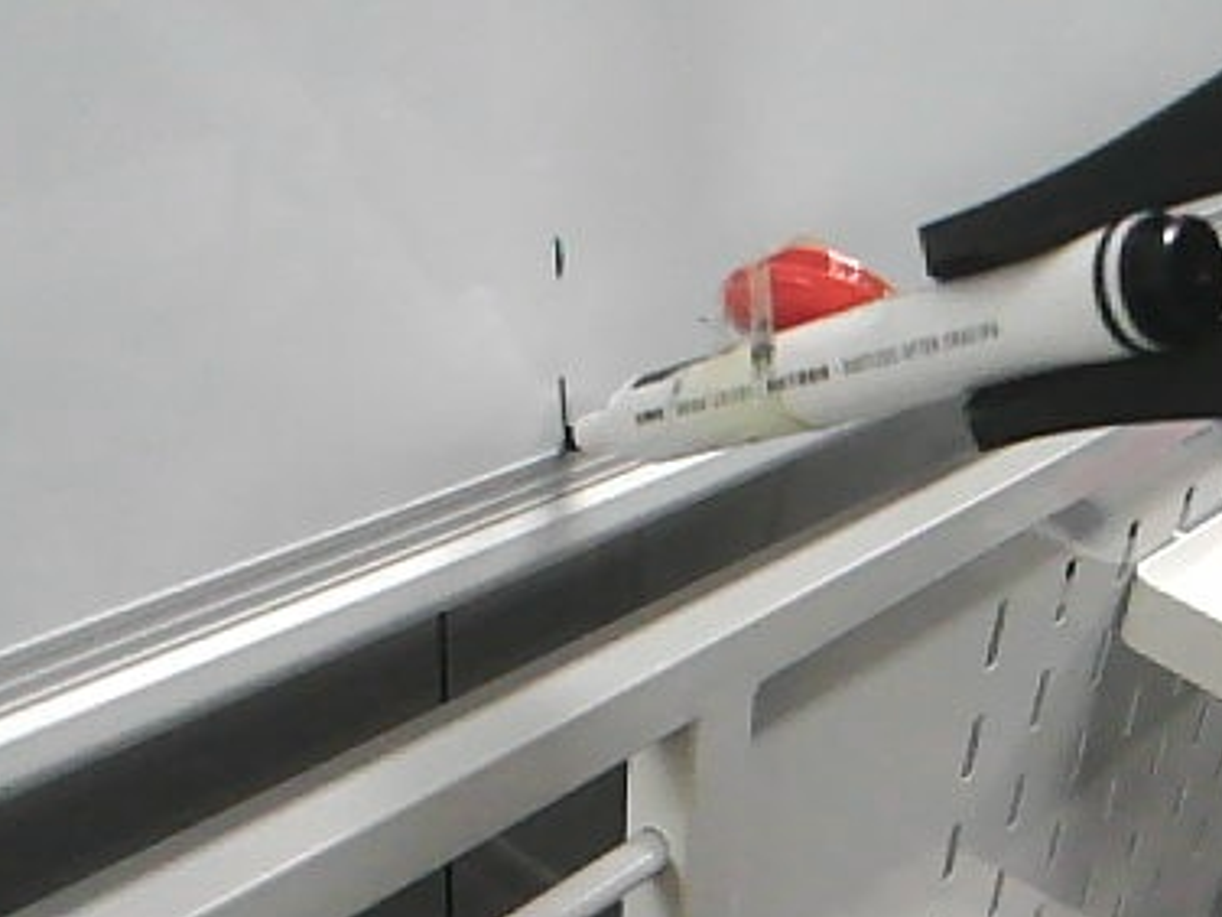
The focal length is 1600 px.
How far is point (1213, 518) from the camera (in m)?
0.596
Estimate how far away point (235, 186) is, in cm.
21.4
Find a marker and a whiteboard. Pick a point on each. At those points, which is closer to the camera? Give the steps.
Marker: at (1142, 284), depth ≈ 18.0 cm
Whiteboard: at (186, 284), depth ≈ 21.4 cm
Comparison: 18.0 < 21.4
Answer: marker
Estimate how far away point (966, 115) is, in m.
0.344
